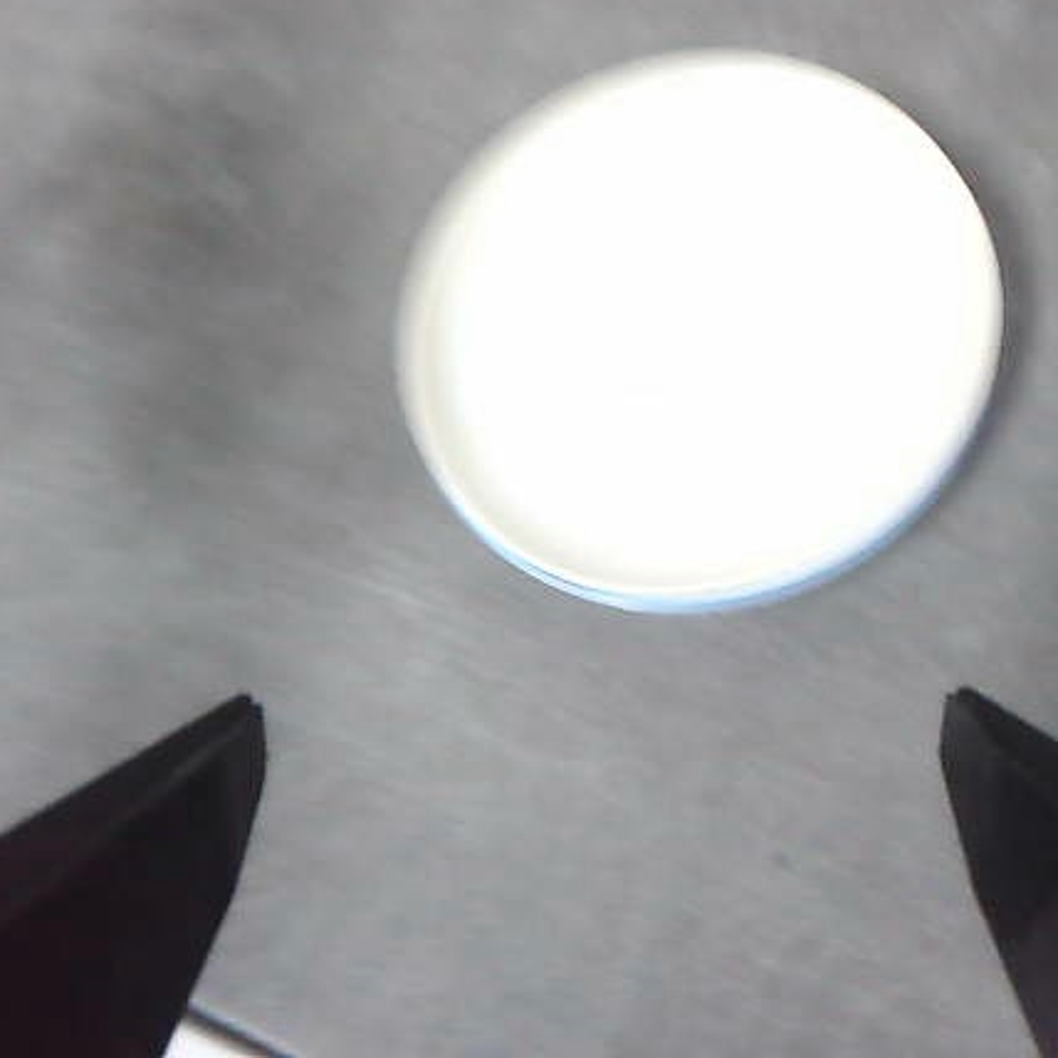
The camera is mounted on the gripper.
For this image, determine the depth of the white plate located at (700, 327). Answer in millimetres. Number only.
408

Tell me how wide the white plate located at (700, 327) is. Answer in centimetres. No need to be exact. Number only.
21

